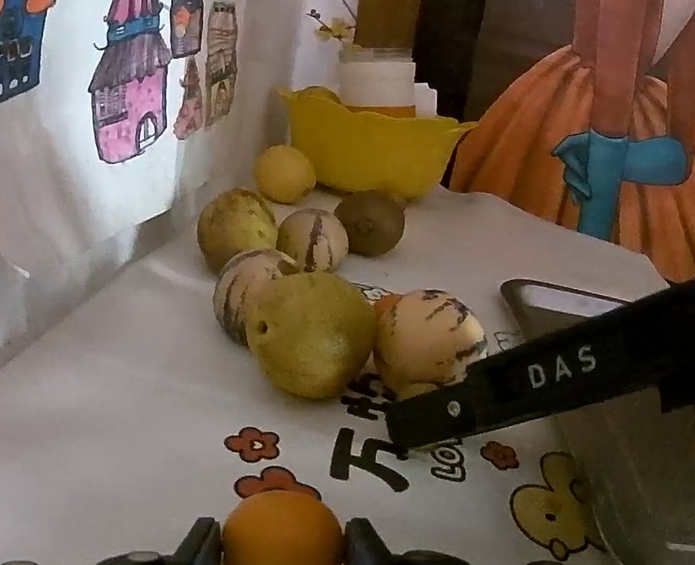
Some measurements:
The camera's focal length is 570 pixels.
- Which has the larger distance to the camera, the orange at pixel <282, 547> or the spot at <417, 488>?
- The spot at <417, 488> lies farther out.
- Is the spot at <686, 508> farther from the camera than the spot at <245, 483>, or is it the other way around?
- I'd go with the spot at <686, 508>.
- Depth to the spot at <461, 415>, please. Give it in metres. Round it.
- It's about 0.16 m away.
- Judge whether the spot at <353, 509> lies more than 0.3 m away from the camera.
- No.
